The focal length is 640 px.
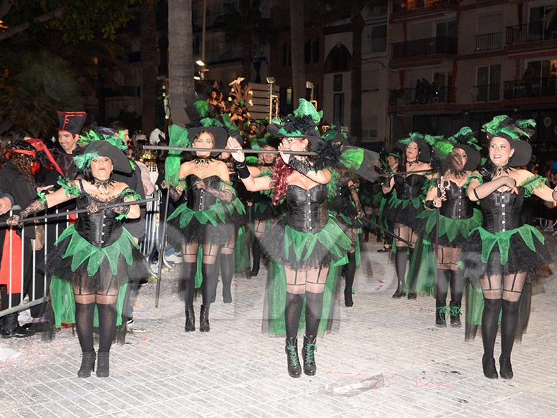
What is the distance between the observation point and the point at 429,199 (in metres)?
7.23

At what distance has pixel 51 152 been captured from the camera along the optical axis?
9014mm

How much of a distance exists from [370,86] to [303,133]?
36.1m

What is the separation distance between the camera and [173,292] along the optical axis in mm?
9570

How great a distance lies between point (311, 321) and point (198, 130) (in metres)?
2.74

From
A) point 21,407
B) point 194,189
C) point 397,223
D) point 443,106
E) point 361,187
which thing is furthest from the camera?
point 443,106

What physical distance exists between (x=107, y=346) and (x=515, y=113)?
31.5m

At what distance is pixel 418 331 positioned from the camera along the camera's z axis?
738 cm

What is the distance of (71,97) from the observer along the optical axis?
13.5m

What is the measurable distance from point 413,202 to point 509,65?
27613 millimetres

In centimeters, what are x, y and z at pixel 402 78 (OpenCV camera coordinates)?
(762, -801, 3905)

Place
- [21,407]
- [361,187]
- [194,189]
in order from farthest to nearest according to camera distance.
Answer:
[361,187], [194,189], [21,407]

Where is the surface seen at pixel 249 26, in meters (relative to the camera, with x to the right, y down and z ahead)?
(-1.83, -11.56, 40.60)

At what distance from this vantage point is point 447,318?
8.10 m

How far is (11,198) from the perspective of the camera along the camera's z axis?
6717 millimetres

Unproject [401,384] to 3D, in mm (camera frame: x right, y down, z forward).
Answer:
(1071, 1533, 5551)

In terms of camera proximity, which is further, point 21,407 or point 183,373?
point 183,373

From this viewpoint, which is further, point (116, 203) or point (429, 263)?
point (429, 263)

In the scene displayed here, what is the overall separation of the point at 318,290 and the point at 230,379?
1130 mm

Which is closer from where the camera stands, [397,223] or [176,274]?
[397,223]

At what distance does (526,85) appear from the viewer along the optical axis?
106 ft

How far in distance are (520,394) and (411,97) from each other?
34.5 meters

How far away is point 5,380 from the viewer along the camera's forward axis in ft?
18.3
